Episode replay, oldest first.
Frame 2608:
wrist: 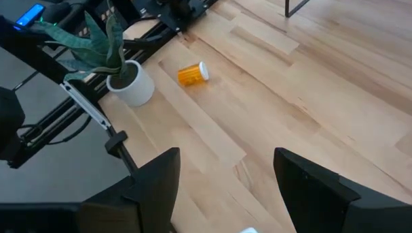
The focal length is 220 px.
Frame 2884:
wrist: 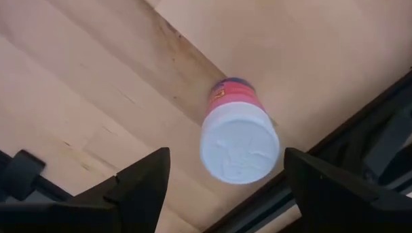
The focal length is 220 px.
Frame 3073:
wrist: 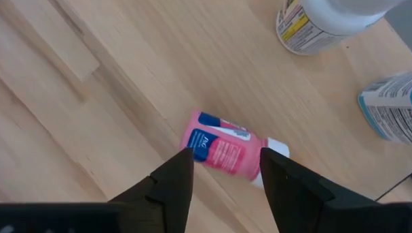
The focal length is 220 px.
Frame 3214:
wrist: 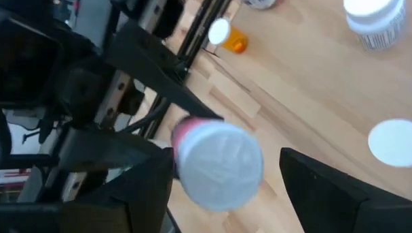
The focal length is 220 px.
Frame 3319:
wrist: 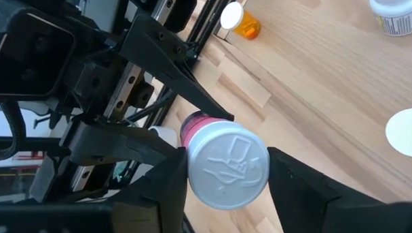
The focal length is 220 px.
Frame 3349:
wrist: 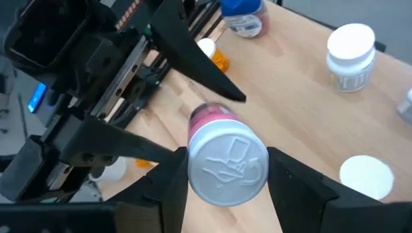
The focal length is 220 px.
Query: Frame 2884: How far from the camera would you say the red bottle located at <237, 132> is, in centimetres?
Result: It's roughly 9.8 centimeters from the lens.
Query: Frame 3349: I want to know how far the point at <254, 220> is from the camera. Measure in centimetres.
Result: Around 46.9 centimeters.
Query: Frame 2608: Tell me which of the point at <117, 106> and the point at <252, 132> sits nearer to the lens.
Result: The point at <252, 132> sits closer.
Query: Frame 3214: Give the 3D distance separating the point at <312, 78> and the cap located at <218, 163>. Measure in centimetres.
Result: Just about 29.2 centimeters.
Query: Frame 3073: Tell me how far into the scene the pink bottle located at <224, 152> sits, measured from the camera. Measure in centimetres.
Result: 15.5 centimeters, roughly.
